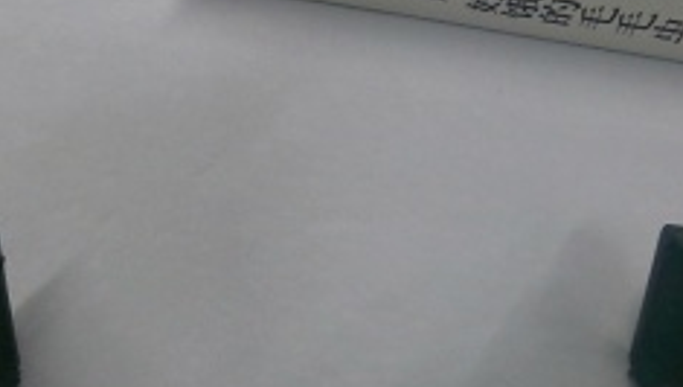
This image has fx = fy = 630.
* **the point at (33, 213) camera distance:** 10.4 cm
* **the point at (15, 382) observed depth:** 8.8 cm
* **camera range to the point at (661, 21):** 12.7 cm
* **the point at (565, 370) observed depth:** 9.8 cm
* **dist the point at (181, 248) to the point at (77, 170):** 2.5 cm
